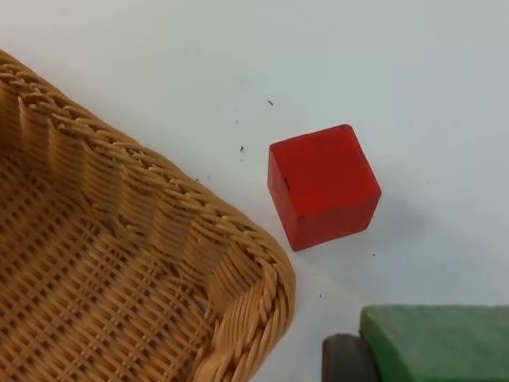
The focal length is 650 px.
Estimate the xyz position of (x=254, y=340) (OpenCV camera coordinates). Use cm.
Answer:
(0.0, 6.9, 29.5)

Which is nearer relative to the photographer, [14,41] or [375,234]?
[375,234]

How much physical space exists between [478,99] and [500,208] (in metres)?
0.083

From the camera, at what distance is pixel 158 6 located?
1.580ft

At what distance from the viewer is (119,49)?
462 mm

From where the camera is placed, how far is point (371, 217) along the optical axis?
0.380 m

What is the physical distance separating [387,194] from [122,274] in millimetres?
170

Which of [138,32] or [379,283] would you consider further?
[138,32]

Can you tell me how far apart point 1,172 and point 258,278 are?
0.610 feet

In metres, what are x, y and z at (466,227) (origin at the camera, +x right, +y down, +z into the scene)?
(0.130, 0.023, 0.399)

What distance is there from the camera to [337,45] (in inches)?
18.38

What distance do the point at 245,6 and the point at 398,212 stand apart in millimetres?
194

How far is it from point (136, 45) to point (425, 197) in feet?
0.743

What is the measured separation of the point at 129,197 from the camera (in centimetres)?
36.1

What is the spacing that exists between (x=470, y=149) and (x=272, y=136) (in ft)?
0.427

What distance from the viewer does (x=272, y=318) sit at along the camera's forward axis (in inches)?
11.84

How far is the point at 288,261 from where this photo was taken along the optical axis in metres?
0.315

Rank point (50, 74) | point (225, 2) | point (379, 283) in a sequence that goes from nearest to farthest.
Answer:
point (379, 283), point (50, 74), point (225, 2)

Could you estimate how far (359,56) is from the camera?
0.462m

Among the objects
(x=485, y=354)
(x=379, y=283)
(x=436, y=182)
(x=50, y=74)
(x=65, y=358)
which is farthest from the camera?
(x=50, y=74)

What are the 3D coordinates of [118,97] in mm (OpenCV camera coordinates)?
(-92, -64, 442)

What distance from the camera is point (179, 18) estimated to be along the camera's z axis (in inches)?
18.75
